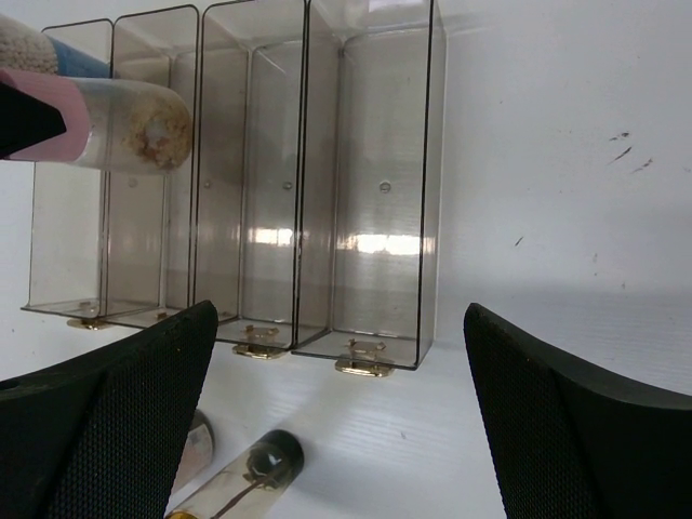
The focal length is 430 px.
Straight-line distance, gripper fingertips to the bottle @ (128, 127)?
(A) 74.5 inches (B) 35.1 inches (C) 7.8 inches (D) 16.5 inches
(C) 7.8 inches
